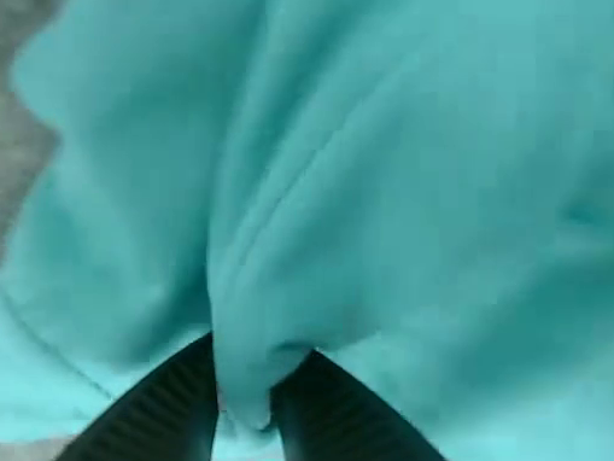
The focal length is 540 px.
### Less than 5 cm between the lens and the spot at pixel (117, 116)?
no

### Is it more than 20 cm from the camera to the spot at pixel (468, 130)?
no

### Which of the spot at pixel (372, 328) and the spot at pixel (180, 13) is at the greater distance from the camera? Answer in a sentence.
Checking the spot at pixel (372, 328) against the spot at pixel (180, 13), the farther from the camera turns out to be the spot at pixel (372, 328).

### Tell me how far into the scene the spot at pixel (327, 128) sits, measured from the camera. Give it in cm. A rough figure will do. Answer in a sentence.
The photo places the spot at pixel (327, 128) at a depth of 12 cm.

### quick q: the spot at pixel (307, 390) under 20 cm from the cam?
yes

